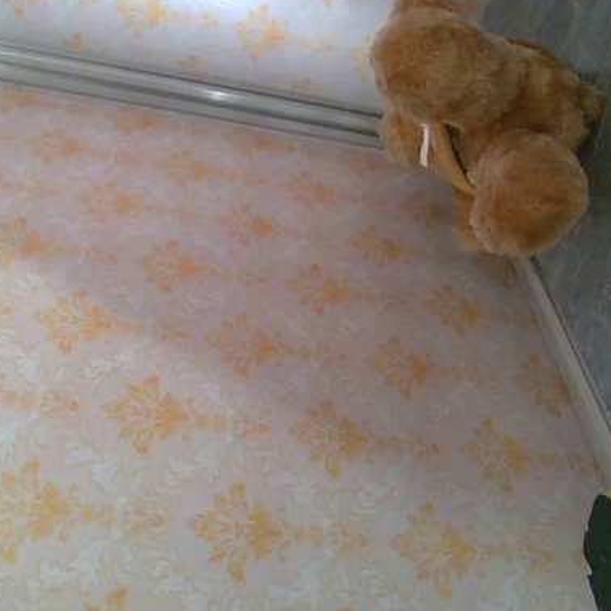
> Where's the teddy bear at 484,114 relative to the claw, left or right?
right
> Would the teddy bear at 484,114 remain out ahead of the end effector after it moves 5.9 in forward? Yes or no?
yes
